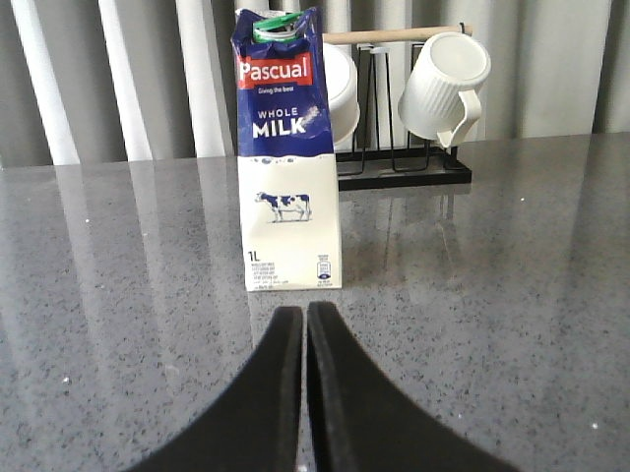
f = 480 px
distance camera point <589, 281>
In cm, please.

Point <589, 281> sits about 36.5 centimeters away.

Looking at this photo, is point <608, 208> or point <193, 142> farther from where the picture was taken?

Point <193, 142> sits farther back.

Checking: how far is point <344, 232> from point <193, 142> in cm?

Around 41.5 centimeters, point to point.

How far away does point <94, 222> sit from the point where this was shot in cm?

It's about 53.2 centimeters away.

How far is it from point <94, 222> over to point <145, 71> in cm?

Somewhere around 28.7 centimeters.

